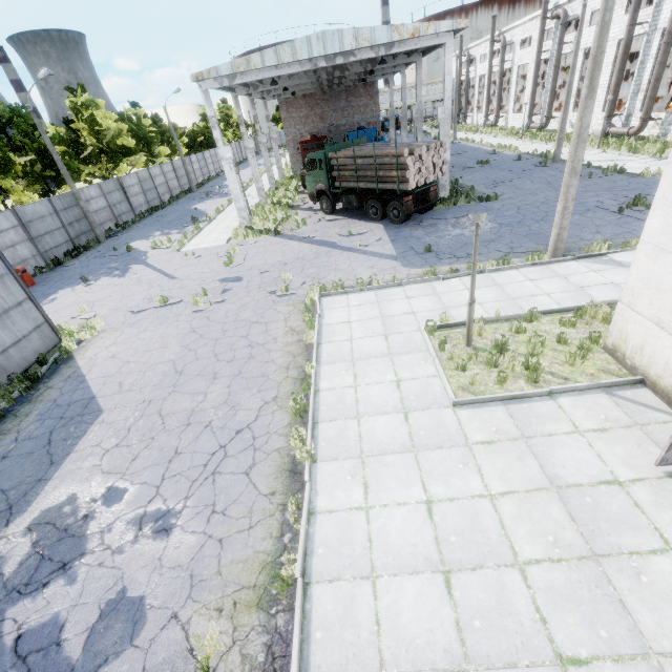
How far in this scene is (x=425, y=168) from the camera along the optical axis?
1662cm

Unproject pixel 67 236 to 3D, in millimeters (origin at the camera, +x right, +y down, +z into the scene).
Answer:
(-19125, -7074, 23953)

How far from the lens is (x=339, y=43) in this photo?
16.9 m

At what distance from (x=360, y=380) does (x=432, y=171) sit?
543 inches

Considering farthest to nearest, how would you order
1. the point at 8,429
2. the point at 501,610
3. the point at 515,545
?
the point at 8,429 > the point at 515,545 > the point at 501,610

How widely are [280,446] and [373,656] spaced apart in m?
3.64

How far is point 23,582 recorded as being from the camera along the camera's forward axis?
17.9ft

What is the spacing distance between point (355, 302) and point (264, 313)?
3.27 metres

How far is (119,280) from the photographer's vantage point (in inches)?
691

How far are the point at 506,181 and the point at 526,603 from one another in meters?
24.3

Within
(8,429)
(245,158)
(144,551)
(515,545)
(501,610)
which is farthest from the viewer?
(245,158)

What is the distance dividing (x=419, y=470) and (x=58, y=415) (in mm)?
9356

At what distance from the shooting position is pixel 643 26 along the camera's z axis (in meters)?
25.7

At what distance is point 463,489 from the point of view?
5.60 metres

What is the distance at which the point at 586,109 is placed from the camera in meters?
9.66

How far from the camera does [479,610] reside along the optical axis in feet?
14.0

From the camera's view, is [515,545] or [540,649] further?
[515,545]

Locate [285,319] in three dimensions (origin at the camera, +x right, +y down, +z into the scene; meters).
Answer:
(-1.72, -0.55, 11.36)

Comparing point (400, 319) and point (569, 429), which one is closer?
point (569, 429)

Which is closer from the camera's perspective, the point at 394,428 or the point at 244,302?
the point at 394,428

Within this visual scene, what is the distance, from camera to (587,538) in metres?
4.75

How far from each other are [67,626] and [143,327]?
9.56 meters

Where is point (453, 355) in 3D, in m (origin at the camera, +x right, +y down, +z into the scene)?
(2.86, 0.47, 8.20)
